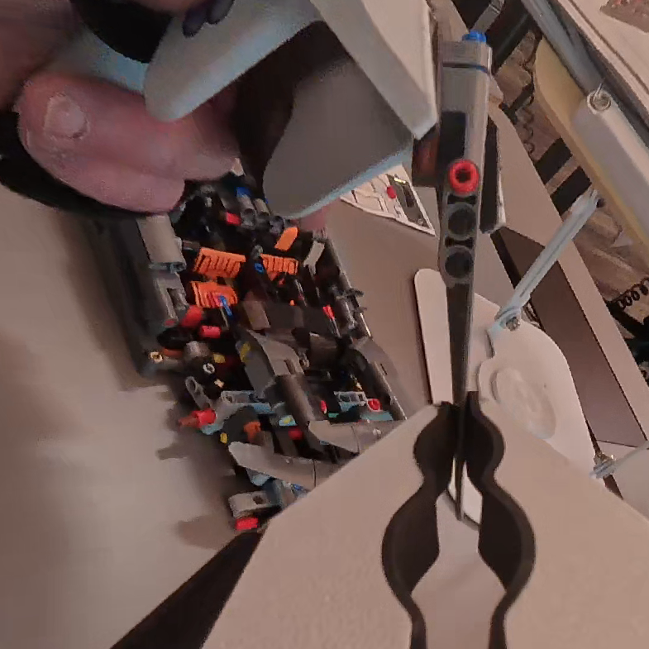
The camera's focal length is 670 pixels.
Between the surface at column 210, row 366 and the surface at column 497, row 398, which is at greater depth? -> the surface at column 497, row 398
distance from the main lego build at column 260, row 327 to the surface at column 210, row 366? In millimeters, please. -> about 30 millimetres
Estimate how far from the lens the main lego build at column 260, row 327 is. In millimeters, please. -> about 321 millimetres
How far does the surface at column 50, row 351 lie from the point of view of this shot? In millimeters, please. -> about 306 millimetres
Can you estimate how far the surface at column 50, row 351 is from the surface at column 26, row 318? In millimeters, please. -> about 17 millimetres
What is the distance between the camera and the surface at column 26, row 318? In millimeters, please. -> about 313 millimetres
